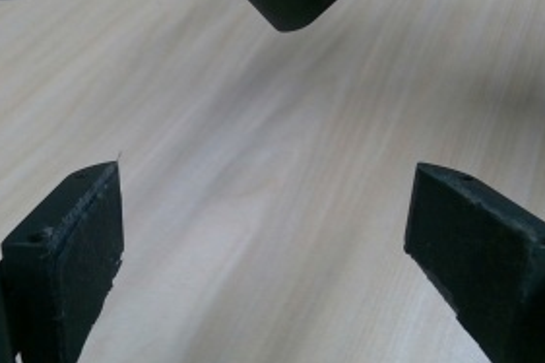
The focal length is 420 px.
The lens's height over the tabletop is 20.5 cm.
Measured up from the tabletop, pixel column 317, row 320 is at 0.0 cm.
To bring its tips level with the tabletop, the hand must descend 10.6 cm.
